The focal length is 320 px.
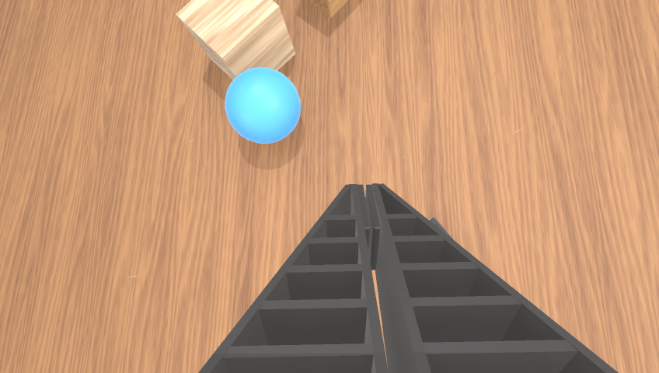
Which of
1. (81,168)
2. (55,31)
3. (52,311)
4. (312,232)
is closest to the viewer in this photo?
(312,232)

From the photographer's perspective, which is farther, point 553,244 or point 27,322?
point 27,322

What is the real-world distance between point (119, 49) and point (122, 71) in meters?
0.021

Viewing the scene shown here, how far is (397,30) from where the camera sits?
0.228m

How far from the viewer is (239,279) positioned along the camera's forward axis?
203mm

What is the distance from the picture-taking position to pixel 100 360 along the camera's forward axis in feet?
0.661

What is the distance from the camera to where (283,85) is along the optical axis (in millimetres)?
185

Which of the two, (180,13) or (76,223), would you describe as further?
(76,223)

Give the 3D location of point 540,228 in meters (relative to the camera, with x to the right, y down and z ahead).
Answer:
(0.125, 0.025, 0.190)

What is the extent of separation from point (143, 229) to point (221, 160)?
69mm

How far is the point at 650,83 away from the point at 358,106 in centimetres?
18.2

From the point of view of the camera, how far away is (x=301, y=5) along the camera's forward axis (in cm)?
24.2

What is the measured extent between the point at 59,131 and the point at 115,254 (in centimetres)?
10.9

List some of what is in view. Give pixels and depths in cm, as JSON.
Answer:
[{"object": "block", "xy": [239, 33], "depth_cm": 18.8}, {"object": "ball", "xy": [262, 104], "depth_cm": 17.9}]

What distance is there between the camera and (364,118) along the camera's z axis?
0.217m

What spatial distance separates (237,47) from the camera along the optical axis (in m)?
0.188

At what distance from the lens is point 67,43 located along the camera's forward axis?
259 mm

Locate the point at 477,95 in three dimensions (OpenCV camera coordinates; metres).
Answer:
(0.098, -0.060, 0.211)
